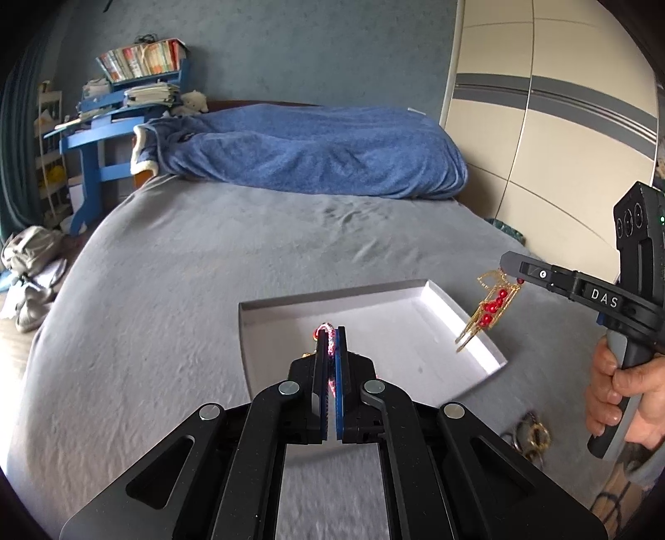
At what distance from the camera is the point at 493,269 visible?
1.852 ft

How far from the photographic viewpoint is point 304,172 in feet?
2.910

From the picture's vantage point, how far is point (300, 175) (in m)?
0.887

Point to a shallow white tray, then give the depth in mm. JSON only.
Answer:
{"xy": [452, 307], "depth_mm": 356}

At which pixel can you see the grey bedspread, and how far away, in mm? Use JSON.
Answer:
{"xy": [187, 290], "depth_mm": 344}

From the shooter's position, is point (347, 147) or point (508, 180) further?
point (508, 180)

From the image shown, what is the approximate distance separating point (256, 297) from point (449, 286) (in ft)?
1.161

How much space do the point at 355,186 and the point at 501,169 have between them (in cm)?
112.2

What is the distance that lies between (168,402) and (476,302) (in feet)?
1.650

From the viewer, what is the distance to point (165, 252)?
415 mm

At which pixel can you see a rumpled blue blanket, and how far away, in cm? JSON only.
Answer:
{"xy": [312, 150], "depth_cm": 88.7}

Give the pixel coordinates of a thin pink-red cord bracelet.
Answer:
[328, 339]

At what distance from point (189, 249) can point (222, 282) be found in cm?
13.4

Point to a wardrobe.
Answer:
[560, 124]

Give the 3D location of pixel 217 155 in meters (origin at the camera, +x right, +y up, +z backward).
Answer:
(-0.417, 0.433, -0.798)

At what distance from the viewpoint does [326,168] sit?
902mm

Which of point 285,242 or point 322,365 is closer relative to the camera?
point 322,365

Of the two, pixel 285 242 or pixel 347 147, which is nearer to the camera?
pixel 285 242

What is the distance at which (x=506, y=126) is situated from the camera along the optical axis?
1162 millimetres

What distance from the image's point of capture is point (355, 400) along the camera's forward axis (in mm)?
78

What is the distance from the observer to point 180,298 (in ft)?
1.076

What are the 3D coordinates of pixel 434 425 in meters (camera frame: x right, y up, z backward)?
(0.032, -0.048, -0.066)
